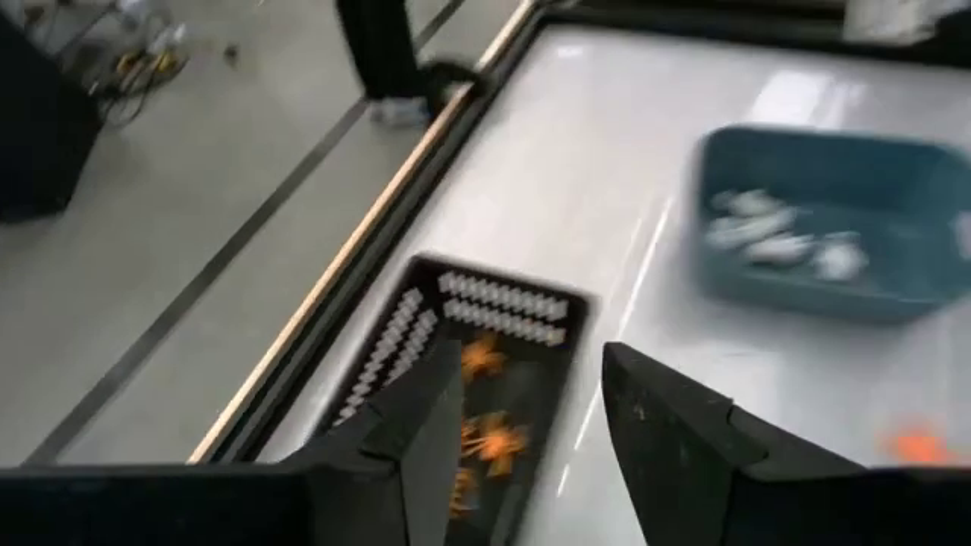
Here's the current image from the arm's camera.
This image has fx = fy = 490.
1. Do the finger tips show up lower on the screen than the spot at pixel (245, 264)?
yes
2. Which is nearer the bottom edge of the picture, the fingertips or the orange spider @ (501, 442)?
the orange spider @ (501, 442)
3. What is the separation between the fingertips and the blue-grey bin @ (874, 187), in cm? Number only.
32.1
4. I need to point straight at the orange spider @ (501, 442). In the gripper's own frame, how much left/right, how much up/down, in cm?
left by 0.4, then down by 12.2
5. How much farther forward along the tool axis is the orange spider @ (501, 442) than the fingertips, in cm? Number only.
12.6
